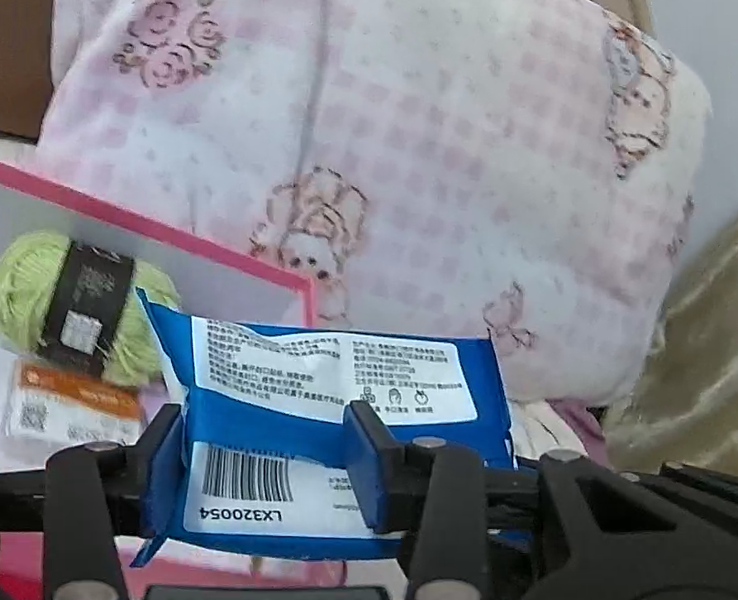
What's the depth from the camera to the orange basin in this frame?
This image doesn't seem to have an orange basin in it.
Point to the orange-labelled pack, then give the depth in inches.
[65, 418], 12.8 inches
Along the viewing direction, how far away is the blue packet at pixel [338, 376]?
Around 6.8 inches.
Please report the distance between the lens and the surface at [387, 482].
Estimated at 4.3 inches.
